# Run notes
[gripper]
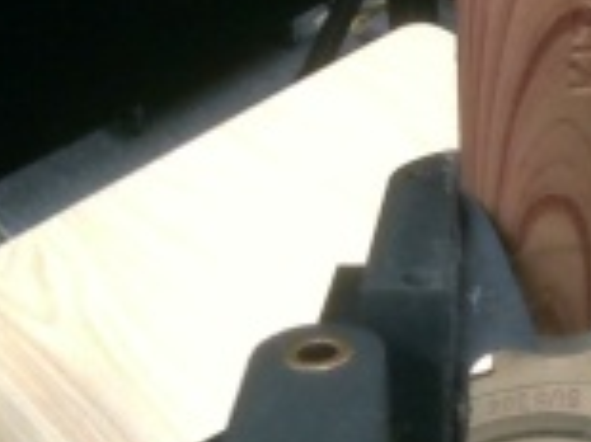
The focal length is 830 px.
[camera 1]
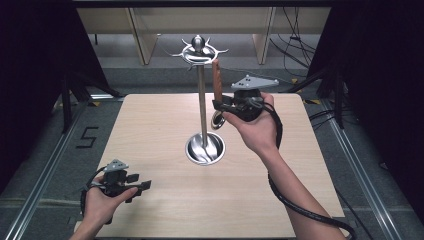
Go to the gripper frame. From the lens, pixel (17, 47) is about 115.6cm away.
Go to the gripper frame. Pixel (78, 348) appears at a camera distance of 48.0cm.
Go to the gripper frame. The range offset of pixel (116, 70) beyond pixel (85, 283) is 75.6cm.
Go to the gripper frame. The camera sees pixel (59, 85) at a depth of 122.6cm.
